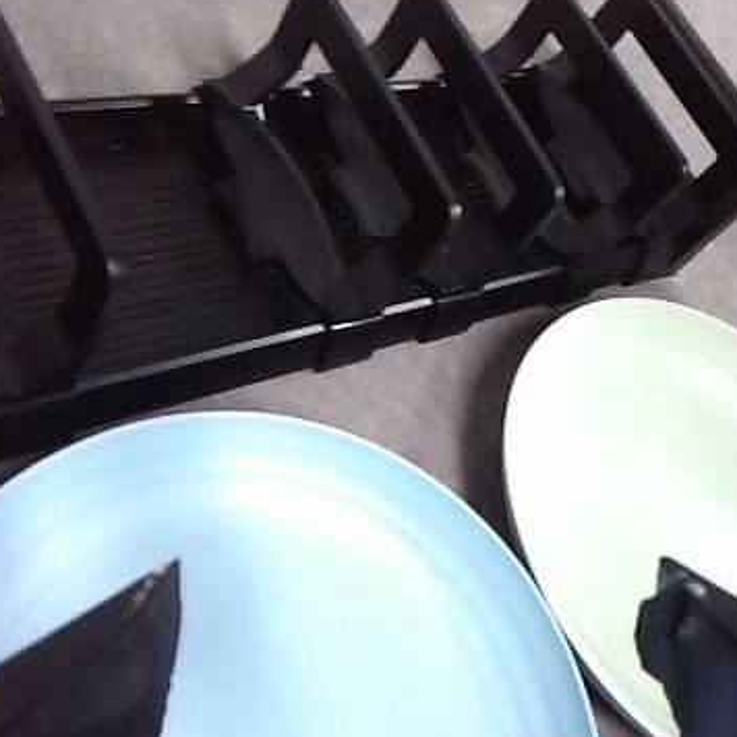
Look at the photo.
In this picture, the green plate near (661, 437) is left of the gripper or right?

right

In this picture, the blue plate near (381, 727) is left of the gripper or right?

left

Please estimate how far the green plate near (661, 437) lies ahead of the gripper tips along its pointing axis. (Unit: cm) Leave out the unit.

26.0

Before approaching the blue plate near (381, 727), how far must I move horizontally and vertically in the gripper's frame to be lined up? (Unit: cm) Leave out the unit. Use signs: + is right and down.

[-1.1, 12.2]

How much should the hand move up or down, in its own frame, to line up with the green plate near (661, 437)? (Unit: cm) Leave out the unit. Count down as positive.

8.4

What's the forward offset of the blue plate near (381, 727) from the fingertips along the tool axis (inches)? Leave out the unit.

4.7

